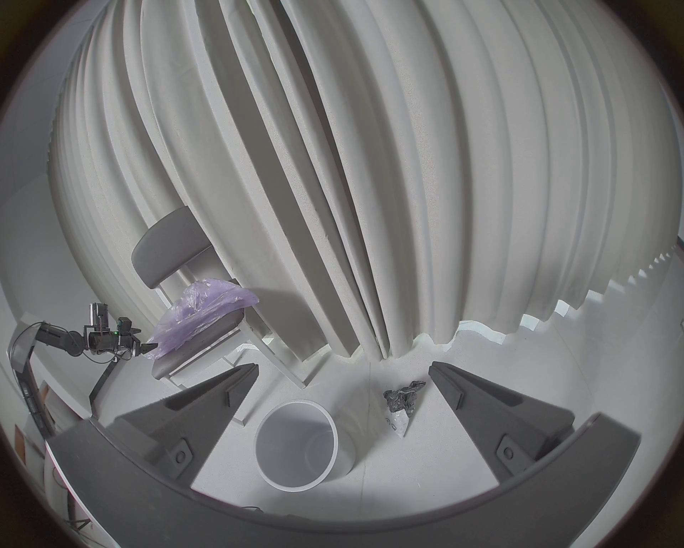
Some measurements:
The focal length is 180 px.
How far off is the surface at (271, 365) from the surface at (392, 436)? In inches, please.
25.2 inches.
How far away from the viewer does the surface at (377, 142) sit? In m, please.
0.343 meters.
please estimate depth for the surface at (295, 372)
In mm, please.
763 millimeters.
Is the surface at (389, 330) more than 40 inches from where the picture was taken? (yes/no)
No.
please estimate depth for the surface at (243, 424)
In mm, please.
587 millimeters.
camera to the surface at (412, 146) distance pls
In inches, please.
13.2 inches.
